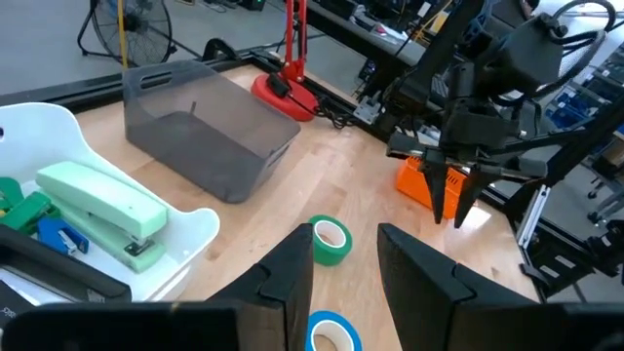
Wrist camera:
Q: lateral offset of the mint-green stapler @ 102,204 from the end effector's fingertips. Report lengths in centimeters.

left by 18.0 cm

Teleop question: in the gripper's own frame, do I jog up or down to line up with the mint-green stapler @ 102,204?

down

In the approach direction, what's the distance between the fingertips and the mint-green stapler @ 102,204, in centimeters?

~13.2 cm

